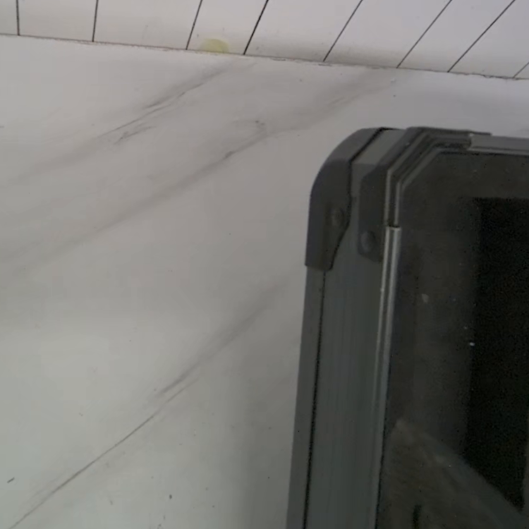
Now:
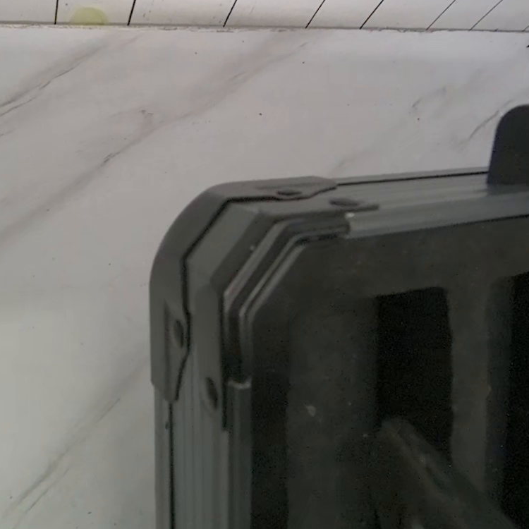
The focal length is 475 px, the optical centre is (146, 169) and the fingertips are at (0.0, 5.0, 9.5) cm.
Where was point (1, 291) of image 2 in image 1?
[148, 241]
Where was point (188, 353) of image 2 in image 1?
[347, 227]
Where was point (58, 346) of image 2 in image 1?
[190, 288]
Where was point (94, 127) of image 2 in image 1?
[218, 129]
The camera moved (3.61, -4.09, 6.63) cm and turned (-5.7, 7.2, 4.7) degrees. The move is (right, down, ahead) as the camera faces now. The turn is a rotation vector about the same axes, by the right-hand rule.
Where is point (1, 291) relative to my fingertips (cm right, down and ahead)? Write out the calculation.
In image 1: (148, 241)
Lens distortion: small
Without the rotation = (148, 241) rotated by (5.7, -7.2, -4.7) degrees = (92, 196)
Shift in y = 196 - 291 = -95 px
Pixels from centre = 196 - 169 = 27 px
Depth = (focal length * move down - pixels from centre * move ahead) / shift = (475 * (-4.09) - 27 * 6.63) / (-95) = (-1942.75 - 179.01) / (-95) = -2121.76 / (-95) = 22.3 cm
Right of the camera ~ -6.8 cm
Down from the camera ~ 5.4 cm
Offset = (right, down, depth) - fingertips = (-6.8, 5.4, 22.3) - (0.0, 5.0, 9.5) = (-6.8, 0.4, 12.8) cm
Would the fingertips close on that exact spot? no
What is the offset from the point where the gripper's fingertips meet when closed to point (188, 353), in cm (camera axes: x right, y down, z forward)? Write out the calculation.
In image 1: (347, 227)
Lens distortion: small
Without the rotation = (347, 227) rotated by (5.7, -7.2, -4.7) degrees = (281, 165)
Shift in y = 165 - 353 = -188 px
Pixels from centre = 165 - 169 = -4 px
Depth = (focal length * move down - pixels from centre * move ahead) / shift = (475 * (-4.09) - (-4) * 6.63) / (-188) = (-1942.75 - (-26.52)) / (-188) = -1916.23 / (-188) = 10.2 cm
Right of the camera ~ 0.9 cm
Down from the camera ~ 3.7 cm
Offset = (right, down, depth) - fingertips = (0.9, 3.7, 10.2) - (0.0, 5.0, 9.5) = (0.9, -1.3, 0.7) cm
Would the fingertips close on that exact spot? maybe
